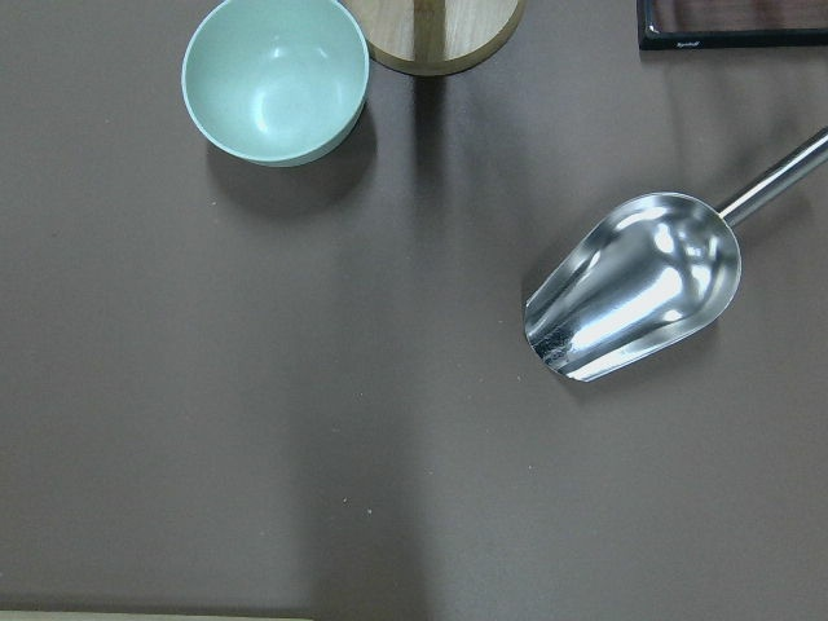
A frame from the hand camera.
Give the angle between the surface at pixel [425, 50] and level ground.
About 1 degree.
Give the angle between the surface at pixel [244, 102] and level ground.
About 36 degrees.
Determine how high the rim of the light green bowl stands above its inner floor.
About 4.4 centimetres.
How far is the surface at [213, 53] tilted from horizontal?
About 56 degrees.
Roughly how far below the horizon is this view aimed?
About 81 degrees.
